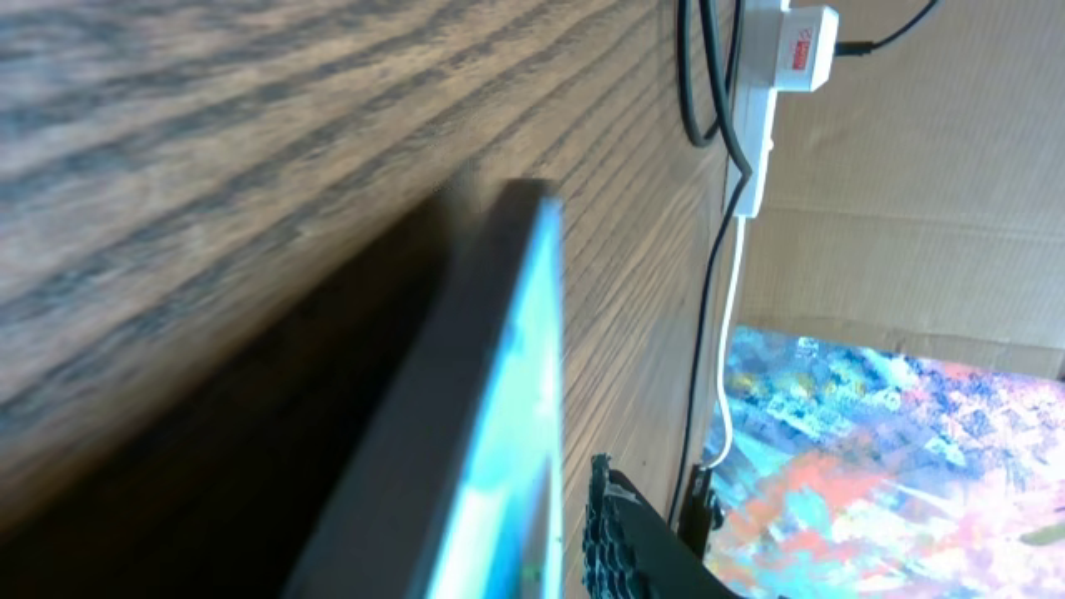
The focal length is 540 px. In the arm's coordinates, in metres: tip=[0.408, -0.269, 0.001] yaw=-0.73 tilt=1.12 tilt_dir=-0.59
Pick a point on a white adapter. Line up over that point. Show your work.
White adapter: pixel (789, 35)
Where the gripper would land: (457, 468)
Gap right in the picture ≈ 0.347 m
Gap up in the picture ≈ 0.113 m
Picture right, in the arm's axes = (cos(yaw), sin(yaw)) = (cos(-0.73), sin(-0.73)) = (0.745, -0.667)
Picture up, in the arm's axes = (-sin(yaw), cos(yaw)) = (0.667, 0.745)
Move = gap right × picture right + gap up × picture up = 0.347 × (0.745, -0.667) + 0.113 × (0.667, 0.745) = (0.334, -0.147) m
Target = tip + move = (0.408, -0.269) + (0.334, -0.147) = (0.742, -0.416) m
Distance to move = √(0.334² + (-0.147)²) = 0.365 m
Lined up to begin with (within 0.02 m)? 0.365 ≥ 0.02, so no
